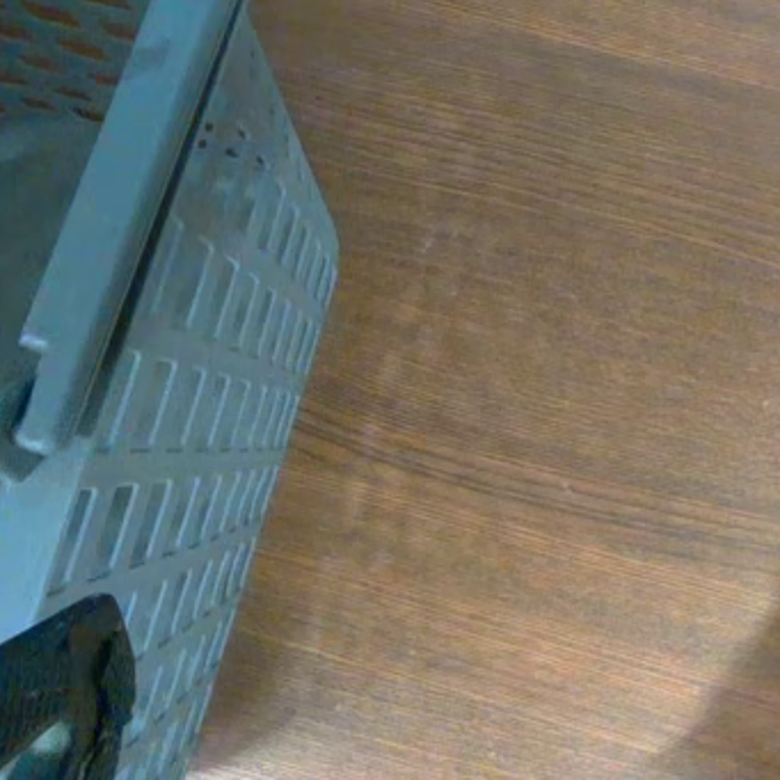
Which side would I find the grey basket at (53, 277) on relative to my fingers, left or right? Left for the grey basket at (53, 277).
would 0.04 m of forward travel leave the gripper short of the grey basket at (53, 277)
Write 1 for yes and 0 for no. 1
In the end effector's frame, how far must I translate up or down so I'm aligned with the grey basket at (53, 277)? It's 0.025 m up in the gripper's frame.
